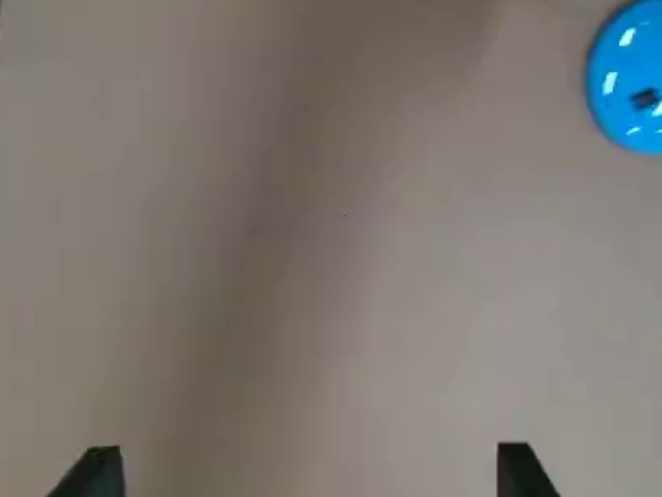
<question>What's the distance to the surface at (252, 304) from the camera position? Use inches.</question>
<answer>22.8 inches</answer>
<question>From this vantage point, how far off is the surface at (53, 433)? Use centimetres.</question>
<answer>59.4 centimetres</answer>
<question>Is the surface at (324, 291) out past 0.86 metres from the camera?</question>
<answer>no</answer>
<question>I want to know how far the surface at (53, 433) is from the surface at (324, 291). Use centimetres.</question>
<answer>28.1 centimetres</answer>
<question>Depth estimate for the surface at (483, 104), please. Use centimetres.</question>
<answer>54.7 centimetres</answer>
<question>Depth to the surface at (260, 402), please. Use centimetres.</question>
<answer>60.5 centimetres</answer>
